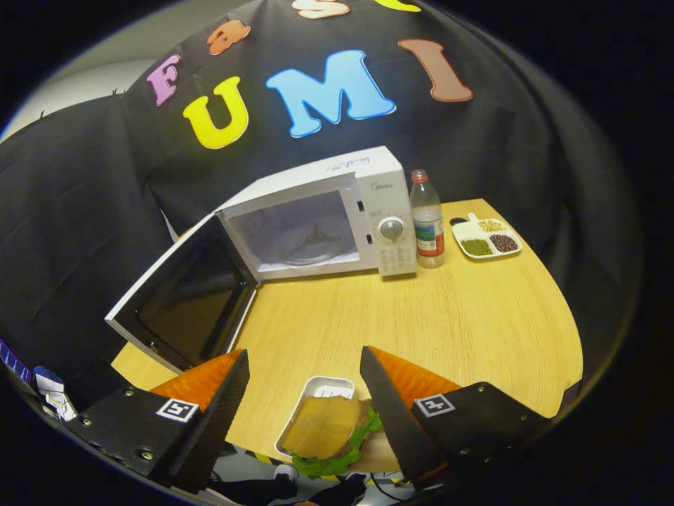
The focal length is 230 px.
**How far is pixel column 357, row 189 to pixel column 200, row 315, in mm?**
366 millimeters

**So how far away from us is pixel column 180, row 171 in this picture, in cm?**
77.8 centimeters

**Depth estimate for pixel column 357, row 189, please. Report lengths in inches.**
14.9 inches

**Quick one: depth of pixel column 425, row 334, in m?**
0.318 meters

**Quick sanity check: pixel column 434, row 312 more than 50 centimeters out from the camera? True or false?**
false

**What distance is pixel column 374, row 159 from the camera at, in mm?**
426 millimeters

